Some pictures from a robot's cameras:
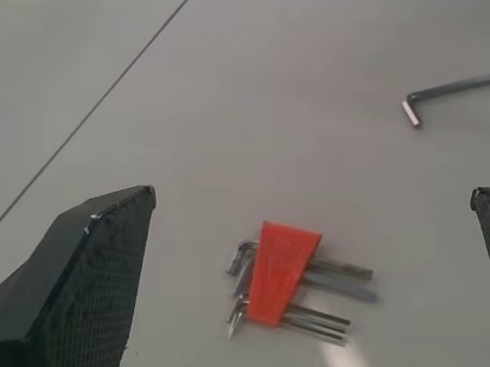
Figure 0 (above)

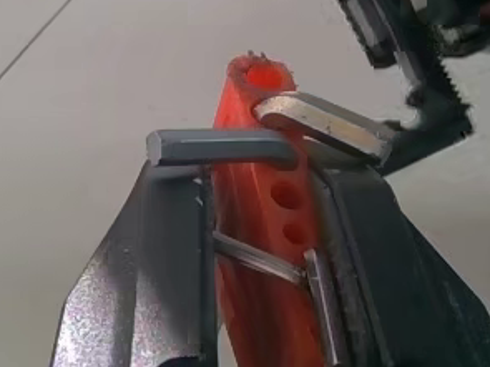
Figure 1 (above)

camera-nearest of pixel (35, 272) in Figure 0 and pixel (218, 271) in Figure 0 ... pixel (35, 272) in Figure 0
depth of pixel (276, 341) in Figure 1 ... 3.1 inches
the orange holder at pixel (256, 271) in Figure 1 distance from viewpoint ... 3.2 inches
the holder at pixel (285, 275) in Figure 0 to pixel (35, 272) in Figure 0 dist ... 6.3 inches
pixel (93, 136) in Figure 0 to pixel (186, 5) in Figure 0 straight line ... 5.8 inches
